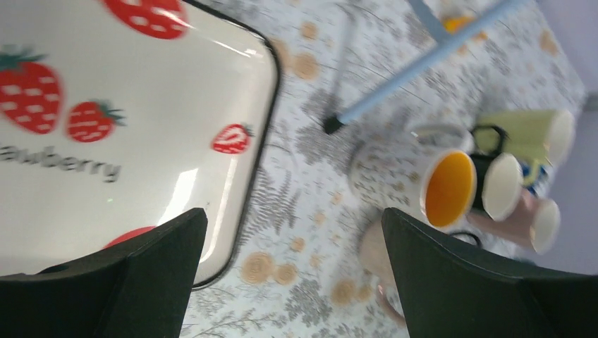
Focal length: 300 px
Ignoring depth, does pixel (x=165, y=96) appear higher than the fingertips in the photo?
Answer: Yes
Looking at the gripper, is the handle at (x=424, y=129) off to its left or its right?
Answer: Right
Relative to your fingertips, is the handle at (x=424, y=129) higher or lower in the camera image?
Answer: Higher
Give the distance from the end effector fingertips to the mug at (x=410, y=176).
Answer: Around 196 mm
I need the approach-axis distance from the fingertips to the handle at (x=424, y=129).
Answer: Around 217 mm
